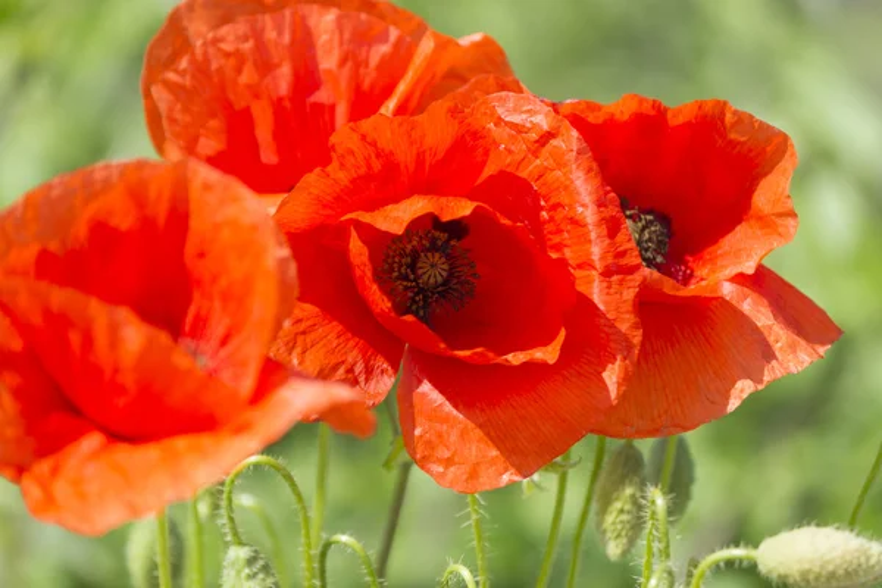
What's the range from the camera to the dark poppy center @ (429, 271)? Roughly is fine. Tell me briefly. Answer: 0.43 meters from the camera.
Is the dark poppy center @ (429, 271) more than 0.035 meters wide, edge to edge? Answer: nope
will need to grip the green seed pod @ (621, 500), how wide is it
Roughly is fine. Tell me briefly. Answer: 0.01 meters
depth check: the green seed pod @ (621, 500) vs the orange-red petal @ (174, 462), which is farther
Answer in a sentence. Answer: The green seed pod is further away.
